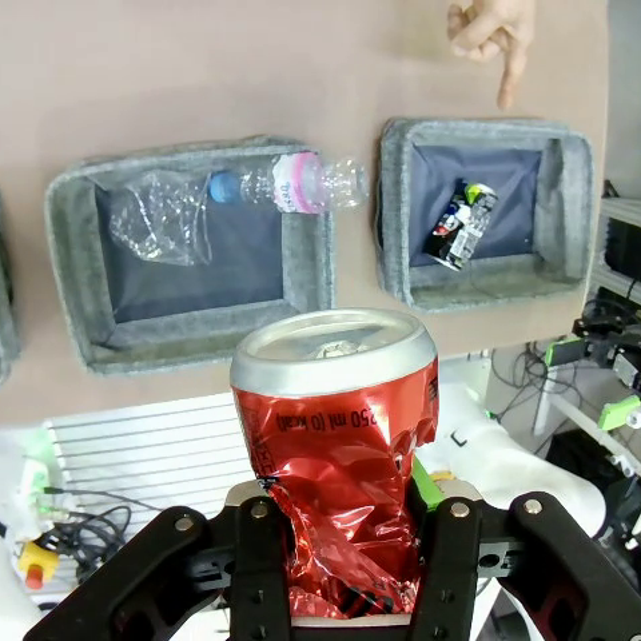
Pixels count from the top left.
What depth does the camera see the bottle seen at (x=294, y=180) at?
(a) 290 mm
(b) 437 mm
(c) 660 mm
(b) 437 mm
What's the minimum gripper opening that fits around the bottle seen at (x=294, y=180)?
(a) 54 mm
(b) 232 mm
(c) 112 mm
(a) 54 mm
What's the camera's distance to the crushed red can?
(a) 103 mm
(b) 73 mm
(a) 103 mm
